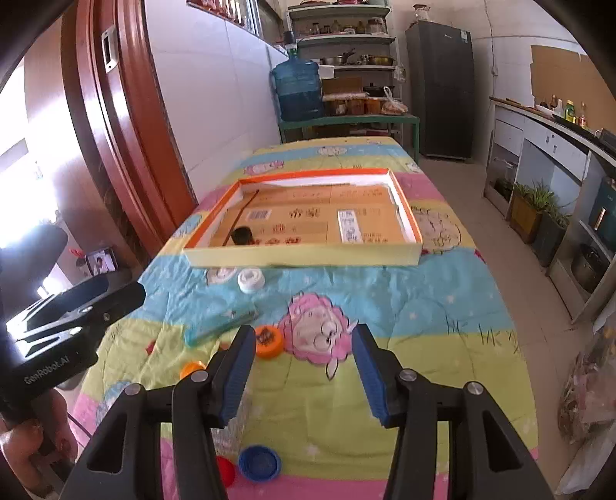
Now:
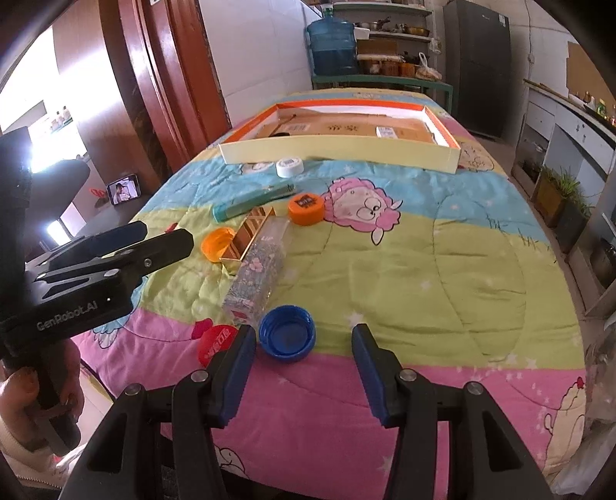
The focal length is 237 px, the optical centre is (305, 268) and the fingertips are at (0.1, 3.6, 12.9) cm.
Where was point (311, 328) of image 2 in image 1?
[277, 462]
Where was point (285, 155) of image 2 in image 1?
[246, 263]
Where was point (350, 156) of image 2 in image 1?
[310, 261]
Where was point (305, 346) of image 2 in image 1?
[274, 472]
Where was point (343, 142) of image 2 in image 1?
[301, 251]
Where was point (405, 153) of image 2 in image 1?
[365, 255]
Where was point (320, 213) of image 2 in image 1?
[279, 348]
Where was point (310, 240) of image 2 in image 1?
[273, 375]
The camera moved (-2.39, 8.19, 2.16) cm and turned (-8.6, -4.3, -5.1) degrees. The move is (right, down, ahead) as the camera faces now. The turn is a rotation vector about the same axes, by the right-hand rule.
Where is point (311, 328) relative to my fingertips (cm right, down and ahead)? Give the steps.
In image 1: (277, 462)
Lens distortion: too large to triangulate
Depth ≈ 12.0 cm
Right of the camera = (x − centre x) × depth ÷ focal length = (311 − 305) × 12.0 ÷ 237 = 0.3 cm
Down from the camera = (y − centre y) × depth ÷ focal length = (328 − 268) × 12.0 ÷ 237 = 3.0 cm
Offset = (right, down, depth) − fingertips = (0.3, 3.0, 12.0) − (0.1, 3.6, 12.9) = (0.2, -0.6, -0.9) cm
Would the fingertips close on that exact spot? yes
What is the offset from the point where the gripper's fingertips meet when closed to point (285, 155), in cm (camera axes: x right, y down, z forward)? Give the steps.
In image 1: (246, 263)
Lens distortion: too large to triangulate
Depth ≈ 26.4 cm
Right of the camera ≈ -2.5 cm
Down from the camera ≈ -13.8 cm
Offset = (right, down, depth) − fingertips = (-2.5, -13.8, 26.4) − (0.1, 3.6, 12.9) = (-2.6, -17.4, 13.5) cm
Would the fingertips close on that exact spot? no
